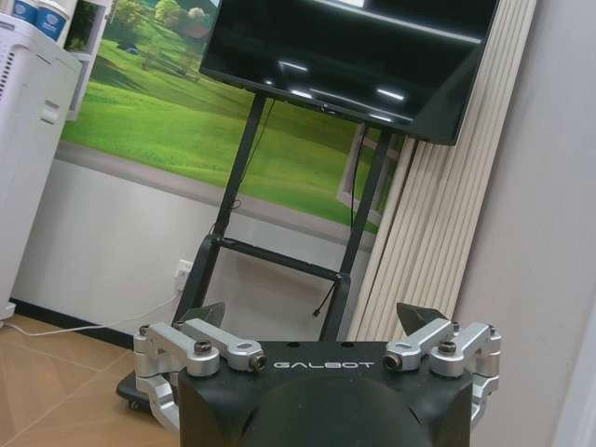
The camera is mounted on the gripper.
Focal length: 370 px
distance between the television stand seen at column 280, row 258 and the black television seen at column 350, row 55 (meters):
0.8
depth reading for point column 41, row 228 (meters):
1.5
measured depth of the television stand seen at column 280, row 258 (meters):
1.3
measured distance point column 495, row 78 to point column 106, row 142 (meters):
1.6
